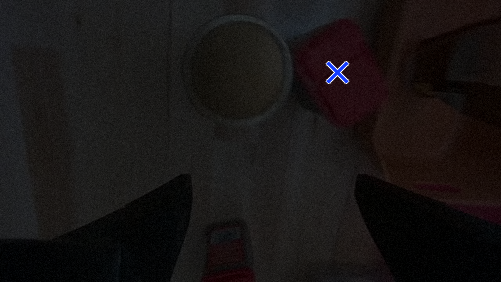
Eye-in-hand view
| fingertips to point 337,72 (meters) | 0.094 |
